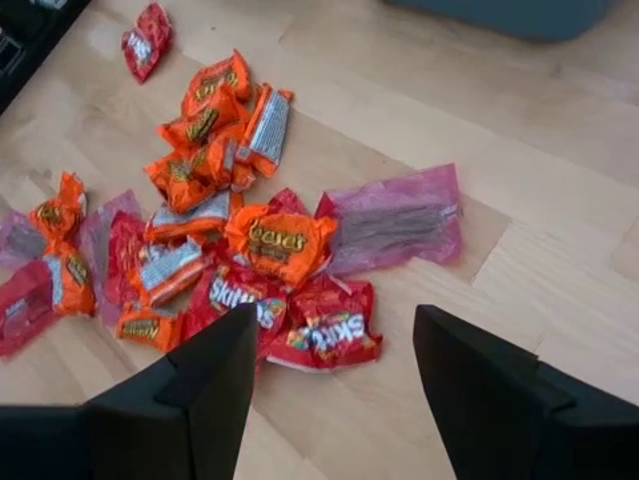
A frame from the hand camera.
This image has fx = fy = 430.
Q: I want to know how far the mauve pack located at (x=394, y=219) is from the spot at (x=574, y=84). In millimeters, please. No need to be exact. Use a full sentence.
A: The straight-line distance between the mauve pack located at (x=394, y=219) and the spot at (x=574, y=84) is 140 mm.
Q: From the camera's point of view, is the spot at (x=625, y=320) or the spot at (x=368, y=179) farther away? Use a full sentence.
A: Comparing the spot at (x=625, y=320) and the spot at (x=368, y=179), the more distant object is the spot at (x=368, y=179).
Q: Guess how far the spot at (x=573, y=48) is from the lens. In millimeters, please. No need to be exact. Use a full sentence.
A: The distance between the lens and the spot at (x=573, y=48) is 285 mm.
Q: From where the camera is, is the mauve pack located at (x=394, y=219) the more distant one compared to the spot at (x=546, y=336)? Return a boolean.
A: true
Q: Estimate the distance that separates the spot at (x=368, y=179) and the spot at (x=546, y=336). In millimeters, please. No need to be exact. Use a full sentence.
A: In the real scene, the spot at (x=368, y=179) and the spot at (x=546, y=336) are separated by 146 mm, point to point.
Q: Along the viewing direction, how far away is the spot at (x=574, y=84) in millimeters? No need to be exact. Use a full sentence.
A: The camera is separated from the spot at (x=574, y=84) by 277 mm.
